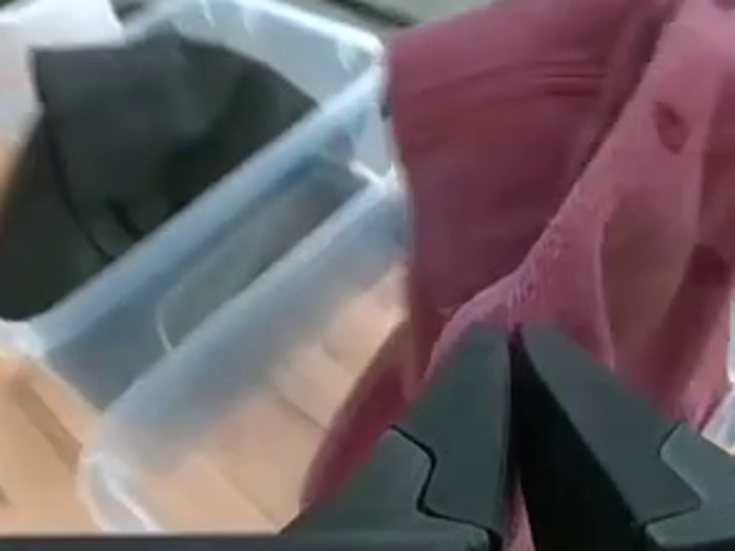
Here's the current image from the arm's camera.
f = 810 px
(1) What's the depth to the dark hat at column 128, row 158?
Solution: 0.483 m
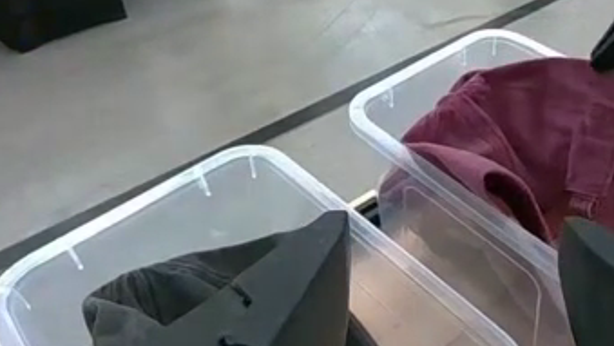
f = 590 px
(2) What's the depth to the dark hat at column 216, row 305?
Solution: 0.073 m
